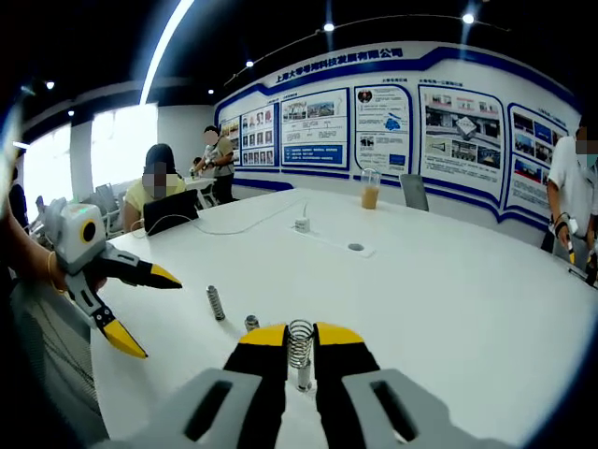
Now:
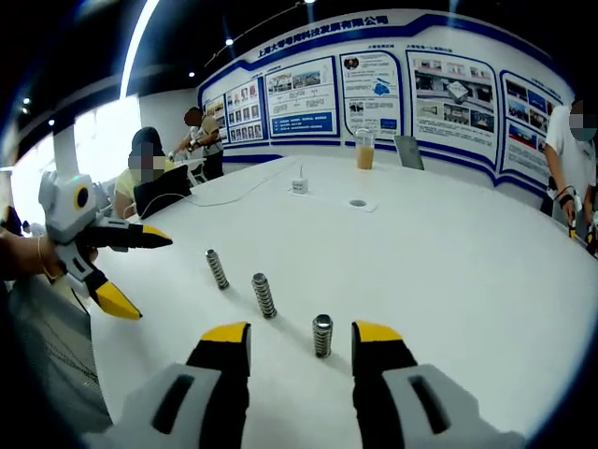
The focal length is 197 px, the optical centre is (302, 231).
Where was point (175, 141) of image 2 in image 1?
[189, 156]
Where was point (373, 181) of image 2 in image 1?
[375, 223]
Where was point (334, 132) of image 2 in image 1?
[343, 165]
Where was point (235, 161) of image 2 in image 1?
[245, 184]
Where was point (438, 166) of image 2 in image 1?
[443, 203]
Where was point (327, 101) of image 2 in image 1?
[339, 133]
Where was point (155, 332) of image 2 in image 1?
[155, 350]
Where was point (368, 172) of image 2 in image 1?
[372, 212]
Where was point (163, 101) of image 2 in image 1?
[181, 114]
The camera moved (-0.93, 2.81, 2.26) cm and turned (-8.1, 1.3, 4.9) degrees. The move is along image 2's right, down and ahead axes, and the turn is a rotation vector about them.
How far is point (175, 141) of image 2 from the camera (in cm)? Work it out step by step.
Same point in image 1: (189, 156)
Lens distortion: too large to triangulate
Depth by eye ≈ 351.7 cm
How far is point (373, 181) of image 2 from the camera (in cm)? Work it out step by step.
Same point in image 1: (375, 223)
Lens distortion: small
Corrected for the turn = (375, 223) rotated by (8.1, -1.3, -4.9) degrees = (369, 189)
Parallax in y = 189 - 181 = 8 px, too small to triangulate
Depth by eye ≈ 61.5 cm
